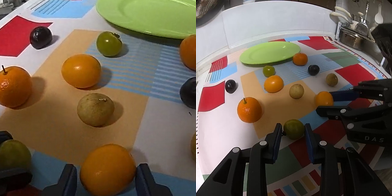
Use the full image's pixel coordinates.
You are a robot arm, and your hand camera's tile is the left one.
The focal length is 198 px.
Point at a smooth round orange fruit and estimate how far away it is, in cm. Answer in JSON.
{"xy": [108, 170], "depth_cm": 10.7}
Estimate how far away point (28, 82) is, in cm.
17.0
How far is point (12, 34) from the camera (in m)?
0.269
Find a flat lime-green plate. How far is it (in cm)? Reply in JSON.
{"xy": [167, 11], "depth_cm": 27.1}
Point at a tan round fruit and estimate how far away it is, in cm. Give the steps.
Position in the image: (95, 109)
Endpoints: (77, 103), (112, 115)
Size in pixels = sqrt((112 - 77)**2 + (115 - 103)**2) = 37 px
True size ~ 2.8 cm
Depth = focal length * true size / size in pixels = 198 * 2.8 / 37 = 15.0 cm
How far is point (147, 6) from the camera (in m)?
0.285
